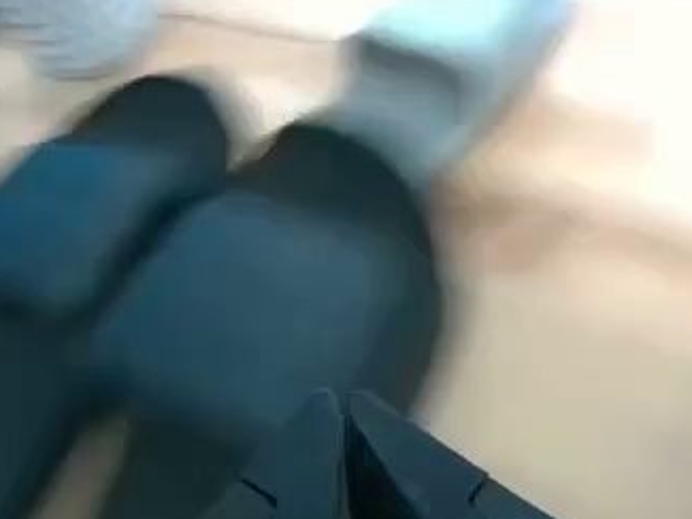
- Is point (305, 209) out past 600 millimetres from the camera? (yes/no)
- no
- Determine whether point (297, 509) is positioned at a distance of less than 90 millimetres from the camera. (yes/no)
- yes
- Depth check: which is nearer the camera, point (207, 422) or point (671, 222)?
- point (207, 422)
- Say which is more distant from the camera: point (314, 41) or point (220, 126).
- point (314, 41)
